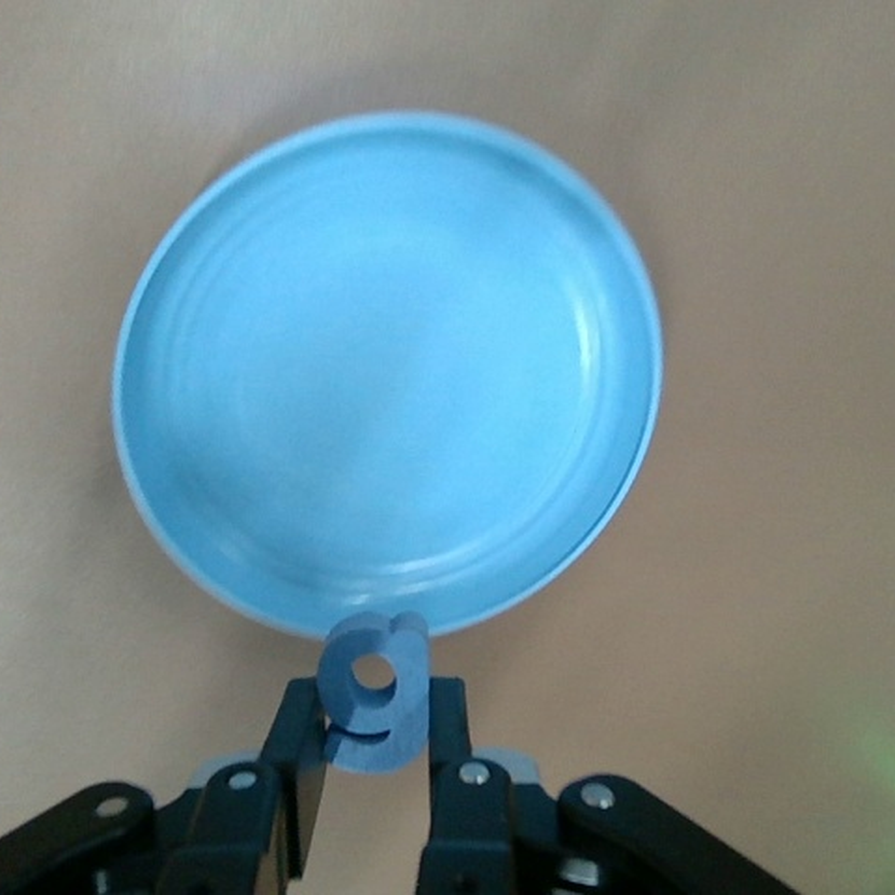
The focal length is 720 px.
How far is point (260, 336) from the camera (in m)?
0.26
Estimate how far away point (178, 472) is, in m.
0.27
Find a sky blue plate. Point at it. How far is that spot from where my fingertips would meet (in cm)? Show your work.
Where the fingertips would meet: at (375, 713), depth ≈ 16.4 cm
Sky blue plate: at (388, 371), depth ≈ 27.5 cm
Ahead = object depth − fingertip depth = 27.5 − 16.4 = 11.1 cm
Right of the fingertips ≈ -0.2 cm
Down from the fingertips ≈ -9.0 cm
Total distance = √(ahead² + right² + down²) = √(11.1² + (-0.2)² + (-9.0)²) = 14.3 cm
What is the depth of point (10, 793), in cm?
32.4
